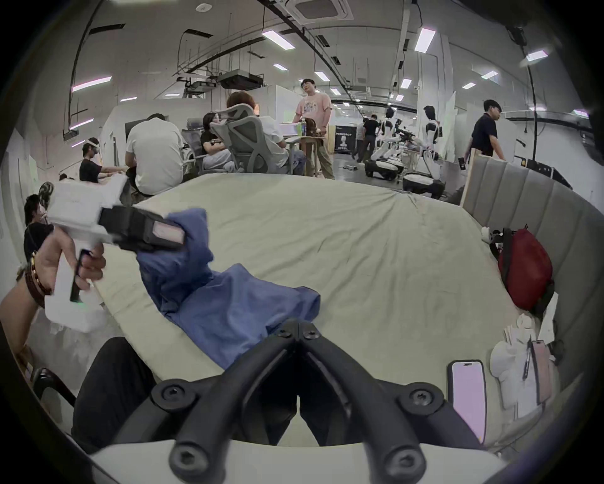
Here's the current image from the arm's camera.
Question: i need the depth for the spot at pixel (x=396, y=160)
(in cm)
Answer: 355.8 cm

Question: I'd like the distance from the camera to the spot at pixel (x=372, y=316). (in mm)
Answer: 272 mm

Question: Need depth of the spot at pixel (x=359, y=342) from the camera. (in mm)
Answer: 233 mm

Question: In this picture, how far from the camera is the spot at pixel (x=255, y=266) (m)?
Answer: 0.375 m

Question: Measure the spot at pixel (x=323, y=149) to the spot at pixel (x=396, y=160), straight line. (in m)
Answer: 2.287 m

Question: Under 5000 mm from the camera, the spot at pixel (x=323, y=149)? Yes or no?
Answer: yes

